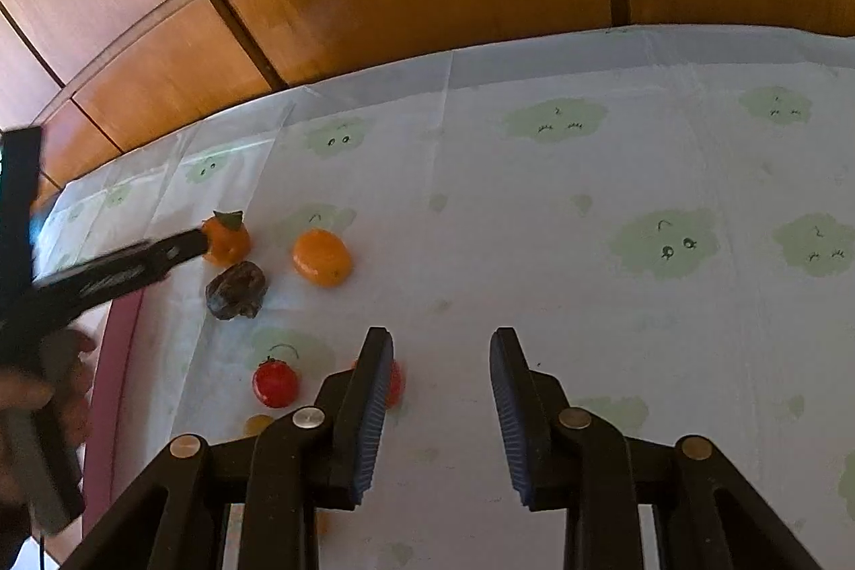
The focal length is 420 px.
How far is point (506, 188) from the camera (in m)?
0.259
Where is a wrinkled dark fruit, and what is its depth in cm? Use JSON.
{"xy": [238, 292], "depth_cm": 24.3}
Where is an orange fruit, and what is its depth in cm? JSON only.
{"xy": [320, 256], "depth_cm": 24.2}
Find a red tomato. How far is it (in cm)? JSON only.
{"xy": [275, 383], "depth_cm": 20.9}
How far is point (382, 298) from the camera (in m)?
0.242
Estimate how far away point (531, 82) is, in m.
0.306
